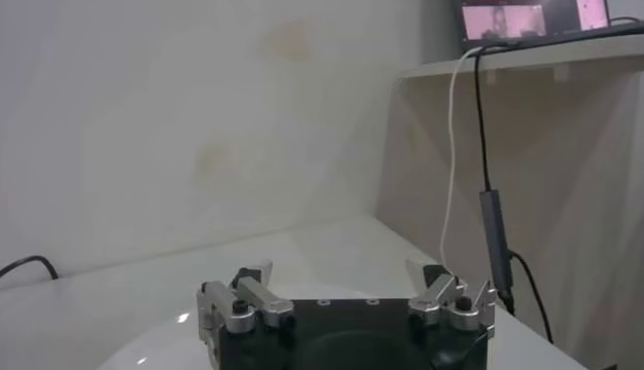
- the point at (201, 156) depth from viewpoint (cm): 55.2
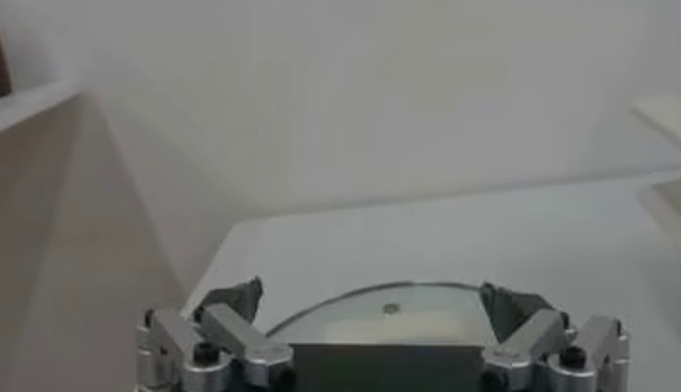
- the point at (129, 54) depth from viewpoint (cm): 65.3
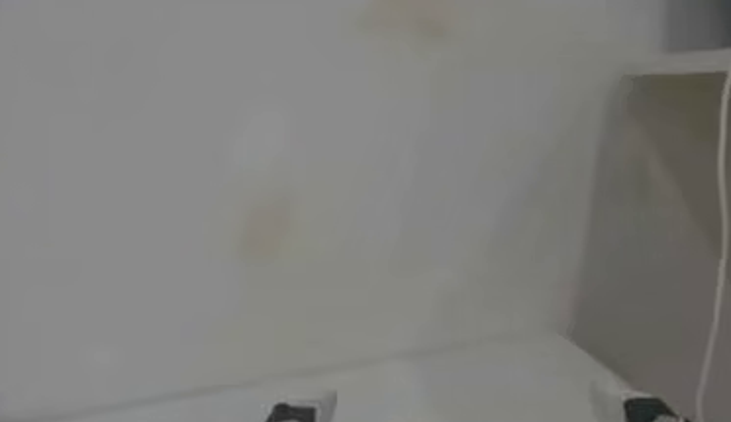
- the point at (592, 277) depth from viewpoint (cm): 65.0
